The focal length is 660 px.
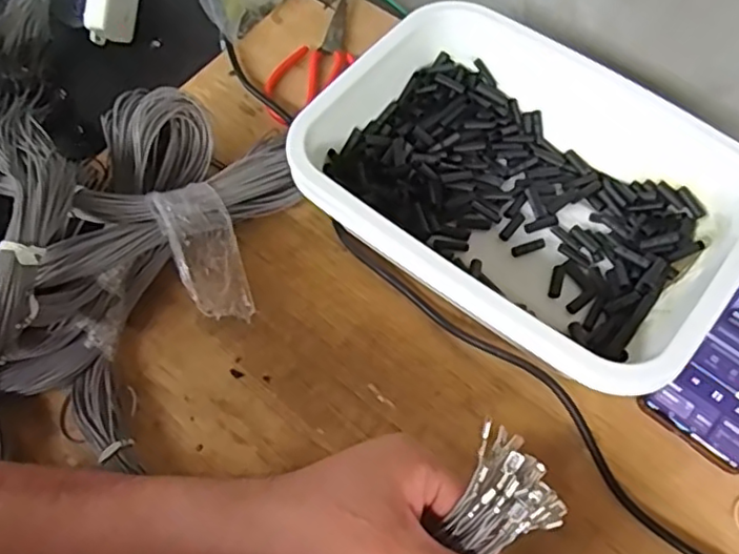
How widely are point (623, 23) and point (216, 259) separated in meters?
0.398

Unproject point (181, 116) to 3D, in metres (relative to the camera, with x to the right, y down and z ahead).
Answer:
(-0.141, -0.119, 0.488)

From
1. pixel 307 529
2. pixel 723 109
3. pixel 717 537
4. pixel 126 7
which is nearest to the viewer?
pixel 307 529

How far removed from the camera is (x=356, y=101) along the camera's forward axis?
0.503 meters

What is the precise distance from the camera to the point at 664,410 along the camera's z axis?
0.457 metres

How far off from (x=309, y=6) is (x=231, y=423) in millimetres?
409

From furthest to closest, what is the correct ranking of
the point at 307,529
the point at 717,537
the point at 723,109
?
the point at 723,109 → the point at 717,537 → the point at 307,529

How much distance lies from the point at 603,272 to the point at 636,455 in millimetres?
130

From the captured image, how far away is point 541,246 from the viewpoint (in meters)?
0.502

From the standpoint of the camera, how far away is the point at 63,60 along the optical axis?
0.676 meters

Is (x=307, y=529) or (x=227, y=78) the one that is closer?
(x=307, y=529)

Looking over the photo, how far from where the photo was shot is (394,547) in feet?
1.075

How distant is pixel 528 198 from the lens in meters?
0.520

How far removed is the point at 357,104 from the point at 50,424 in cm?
32.3

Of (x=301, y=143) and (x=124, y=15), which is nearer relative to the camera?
(x=301, y=143)

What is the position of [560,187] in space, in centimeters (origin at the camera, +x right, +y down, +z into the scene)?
(14.6, -6.8, 52.7)

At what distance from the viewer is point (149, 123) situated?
474mm

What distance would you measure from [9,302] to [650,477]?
1.380ft

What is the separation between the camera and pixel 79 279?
428 mm

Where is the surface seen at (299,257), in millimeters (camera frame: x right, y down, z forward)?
(-57, -15, 520)

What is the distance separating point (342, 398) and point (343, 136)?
0.196 meters

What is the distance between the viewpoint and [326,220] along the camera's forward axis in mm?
534

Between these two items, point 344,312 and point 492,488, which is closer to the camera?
point 492,488
